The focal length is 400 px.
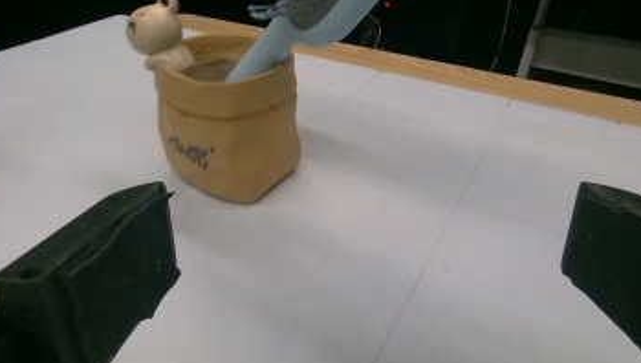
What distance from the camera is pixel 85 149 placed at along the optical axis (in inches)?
11.25

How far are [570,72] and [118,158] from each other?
5.236 ft

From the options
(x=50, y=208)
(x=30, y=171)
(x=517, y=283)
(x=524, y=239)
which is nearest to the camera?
(x=517, y=283)

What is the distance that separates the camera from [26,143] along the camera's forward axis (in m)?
0.293

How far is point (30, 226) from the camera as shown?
0.224 metres

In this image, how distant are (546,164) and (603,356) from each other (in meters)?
0.138

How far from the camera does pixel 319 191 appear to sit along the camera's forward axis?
0.243 metres

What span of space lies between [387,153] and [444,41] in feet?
4.869

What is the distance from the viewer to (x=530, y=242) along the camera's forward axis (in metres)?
0.206

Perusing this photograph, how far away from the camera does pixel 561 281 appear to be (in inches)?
7.30

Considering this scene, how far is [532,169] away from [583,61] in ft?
4.710

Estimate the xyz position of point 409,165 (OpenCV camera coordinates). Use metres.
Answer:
(0.059, -0.010, 0.262)

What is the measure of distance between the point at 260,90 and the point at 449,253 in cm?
12.6

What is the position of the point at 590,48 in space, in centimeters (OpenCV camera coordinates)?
(93.9, -46.2, 134.3)

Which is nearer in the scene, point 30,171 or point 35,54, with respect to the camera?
point 30,171

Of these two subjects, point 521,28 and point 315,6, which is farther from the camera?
point 521,28

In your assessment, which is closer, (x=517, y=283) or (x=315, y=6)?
(x=315, y=6)

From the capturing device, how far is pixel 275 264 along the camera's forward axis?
199mm

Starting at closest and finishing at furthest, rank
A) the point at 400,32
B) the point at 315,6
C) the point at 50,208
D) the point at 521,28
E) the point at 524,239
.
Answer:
the point at 315,6
the point at 524,239
the point at 50,208
the point at 521,28
the point at 400,32

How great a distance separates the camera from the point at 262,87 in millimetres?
194

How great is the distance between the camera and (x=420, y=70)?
433mm

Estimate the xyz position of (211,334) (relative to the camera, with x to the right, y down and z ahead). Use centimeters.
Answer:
(-4.6, 6.5, 16.9)

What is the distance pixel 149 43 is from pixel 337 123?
151 millimetres
